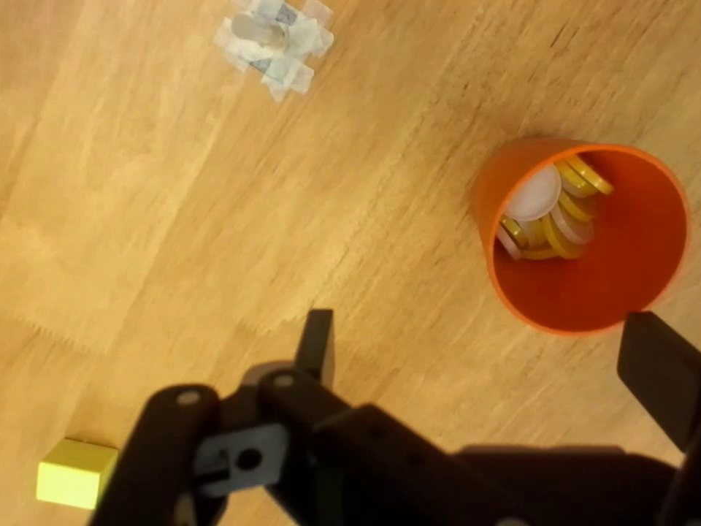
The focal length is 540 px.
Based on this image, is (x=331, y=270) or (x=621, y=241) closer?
(x=621, y=241)

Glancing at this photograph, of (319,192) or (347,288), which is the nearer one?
(319,192)

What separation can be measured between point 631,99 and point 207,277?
238 mm

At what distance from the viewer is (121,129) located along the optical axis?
0.27 metres

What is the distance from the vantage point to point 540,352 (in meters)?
0.32

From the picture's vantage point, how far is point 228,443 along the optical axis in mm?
111

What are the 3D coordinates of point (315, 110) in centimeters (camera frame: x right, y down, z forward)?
(-1.7, -7.5, 26.4)

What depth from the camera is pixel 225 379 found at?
0.33 m

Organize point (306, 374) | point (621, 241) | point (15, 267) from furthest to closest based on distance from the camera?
1. point (15, 267)
2. point (621, 241)
3. point (306, 374)

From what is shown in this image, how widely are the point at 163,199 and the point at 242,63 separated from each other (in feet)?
0.27

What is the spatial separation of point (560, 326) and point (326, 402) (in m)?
0.14

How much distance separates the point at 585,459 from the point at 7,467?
380 mm

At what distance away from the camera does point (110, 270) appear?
299 mm

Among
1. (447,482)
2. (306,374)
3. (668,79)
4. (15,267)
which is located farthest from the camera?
(15,267)

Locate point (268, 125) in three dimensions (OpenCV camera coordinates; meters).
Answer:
(-0.040, -0.068, 0.267)

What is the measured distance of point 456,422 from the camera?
0.34m

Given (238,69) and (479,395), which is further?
(479,395)

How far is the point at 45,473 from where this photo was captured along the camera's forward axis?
0.32 meters

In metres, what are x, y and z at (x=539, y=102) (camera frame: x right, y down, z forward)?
(0.093, -0.079, 0.260)

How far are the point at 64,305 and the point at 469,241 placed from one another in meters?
0.23

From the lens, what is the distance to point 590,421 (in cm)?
33.3

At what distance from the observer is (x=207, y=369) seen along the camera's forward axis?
322mm

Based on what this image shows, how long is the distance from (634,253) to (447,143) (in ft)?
0.34
